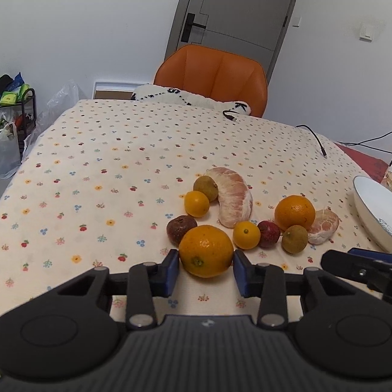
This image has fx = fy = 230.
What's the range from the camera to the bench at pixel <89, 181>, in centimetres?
Around 22.6 centimetres.
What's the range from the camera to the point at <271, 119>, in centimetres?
Around 167.3 centimetres.
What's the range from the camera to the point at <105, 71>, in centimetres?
Around 137.6 centimetres.
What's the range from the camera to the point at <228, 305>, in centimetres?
Around 15.1 centimetres.
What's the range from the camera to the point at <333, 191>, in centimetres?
Around 33.8 centimetres.
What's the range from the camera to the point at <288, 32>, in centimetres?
Around 135.9 centimetres.
